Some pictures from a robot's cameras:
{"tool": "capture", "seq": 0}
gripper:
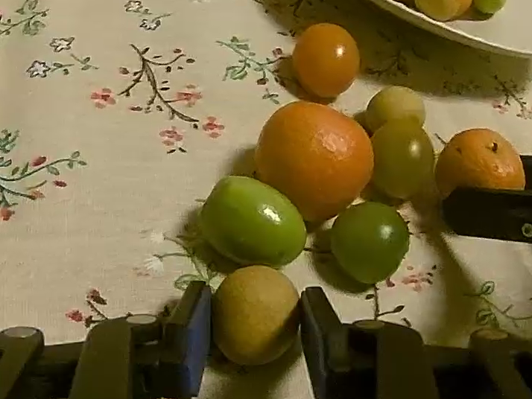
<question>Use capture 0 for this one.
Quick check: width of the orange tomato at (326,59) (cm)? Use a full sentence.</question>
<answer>The real width of the orange tomato at (326,59) is roughly 3.3cm.</answer>
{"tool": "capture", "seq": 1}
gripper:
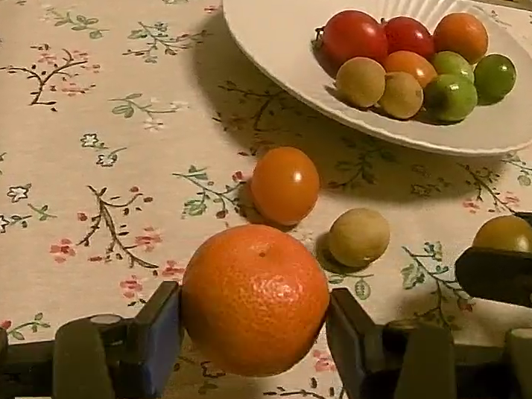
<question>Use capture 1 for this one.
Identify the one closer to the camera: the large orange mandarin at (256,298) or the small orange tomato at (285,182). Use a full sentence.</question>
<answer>The large orange mandarin at (256,298) and the small orange tomato at (285,182) differ in depth, and the closer of them is the large orange mandarin.</answer>
